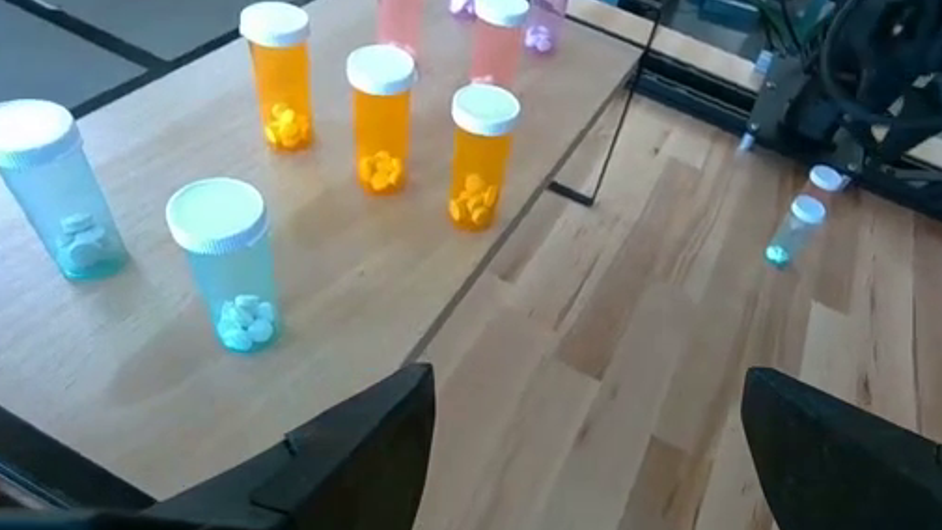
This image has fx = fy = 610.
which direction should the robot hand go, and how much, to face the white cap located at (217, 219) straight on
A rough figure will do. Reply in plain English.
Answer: It needs 11 cm to the left and 1 cm up.
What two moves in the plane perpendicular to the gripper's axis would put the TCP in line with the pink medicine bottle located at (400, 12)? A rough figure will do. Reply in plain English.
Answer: Roughly 9 cm to the left and 9 cm up.
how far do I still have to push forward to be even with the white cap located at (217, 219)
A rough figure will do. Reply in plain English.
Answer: 8 cm from the fingertips.
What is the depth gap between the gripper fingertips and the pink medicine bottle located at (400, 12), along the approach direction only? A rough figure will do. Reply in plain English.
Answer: 26 cm along the approach axis.
